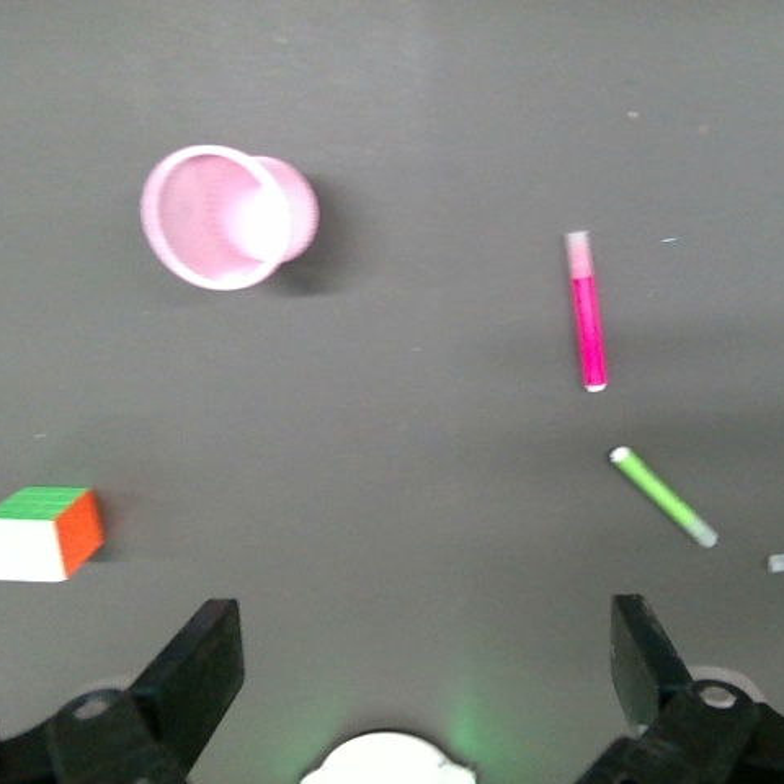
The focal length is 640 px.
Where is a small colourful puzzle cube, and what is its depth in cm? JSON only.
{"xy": [40, 533], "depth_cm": 52.5}
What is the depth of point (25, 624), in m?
0.628
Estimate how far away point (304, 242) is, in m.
0.482
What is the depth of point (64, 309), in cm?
52.1
